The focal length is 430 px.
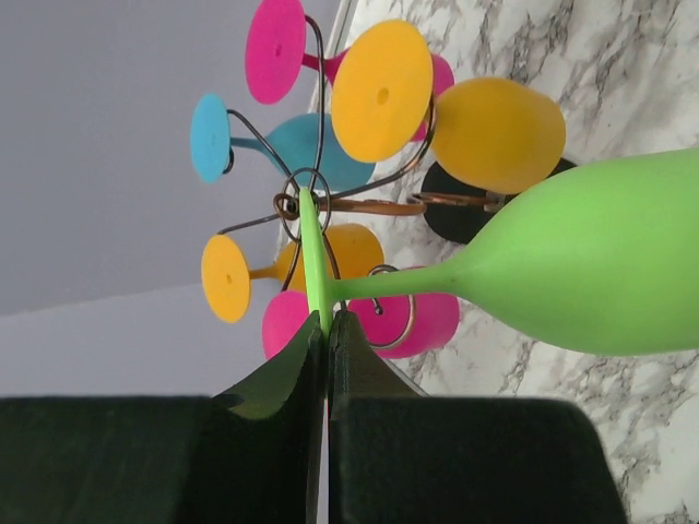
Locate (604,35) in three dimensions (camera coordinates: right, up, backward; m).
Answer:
(0.264, 0.244, -0.445)

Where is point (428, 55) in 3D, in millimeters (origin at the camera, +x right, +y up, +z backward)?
(37, 106, -212)

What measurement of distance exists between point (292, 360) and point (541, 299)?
0.095 m

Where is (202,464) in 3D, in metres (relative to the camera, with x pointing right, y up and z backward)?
(-0.011, -0.015, -0.032)

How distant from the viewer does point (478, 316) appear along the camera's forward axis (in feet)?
1.903

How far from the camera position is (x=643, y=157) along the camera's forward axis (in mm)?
162

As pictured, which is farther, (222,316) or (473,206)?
(473,206)

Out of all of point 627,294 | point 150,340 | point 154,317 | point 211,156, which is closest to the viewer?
point 627,294

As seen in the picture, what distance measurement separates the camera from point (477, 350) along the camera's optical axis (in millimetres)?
586

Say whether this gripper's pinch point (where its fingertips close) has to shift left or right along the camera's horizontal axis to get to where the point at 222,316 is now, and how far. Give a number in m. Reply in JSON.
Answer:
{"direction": "left", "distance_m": 0.107}

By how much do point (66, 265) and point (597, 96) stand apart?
2.382 feet

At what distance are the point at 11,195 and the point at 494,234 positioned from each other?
613mm

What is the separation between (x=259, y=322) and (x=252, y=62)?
20.04 inches

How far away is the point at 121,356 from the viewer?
1.921 ft

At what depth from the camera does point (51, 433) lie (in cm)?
3.2

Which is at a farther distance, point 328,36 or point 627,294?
point 328,36

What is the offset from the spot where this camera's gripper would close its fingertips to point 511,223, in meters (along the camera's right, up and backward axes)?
(0.065, 0.035, -0.007)

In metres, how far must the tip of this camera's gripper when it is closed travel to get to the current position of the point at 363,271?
0.282

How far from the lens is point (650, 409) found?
0.453 m

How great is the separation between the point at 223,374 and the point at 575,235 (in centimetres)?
56.2

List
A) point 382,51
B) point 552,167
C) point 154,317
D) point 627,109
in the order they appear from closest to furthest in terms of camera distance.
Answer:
point 382,51
point 552,167
point 627,109
point 154,317

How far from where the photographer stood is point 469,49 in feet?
1.800

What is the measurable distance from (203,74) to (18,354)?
0.449 meters

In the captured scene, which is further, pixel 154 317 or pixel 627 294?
pixel 154 317

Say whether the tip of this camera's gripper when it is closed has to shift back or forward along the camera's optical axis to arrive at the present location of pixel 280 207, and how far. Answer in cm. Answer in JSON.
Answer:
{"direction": "forward", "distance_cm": 14.8}

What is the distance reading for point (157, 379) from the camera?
571 millimetres

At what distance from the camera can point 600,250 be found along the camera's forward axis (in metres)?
0.140
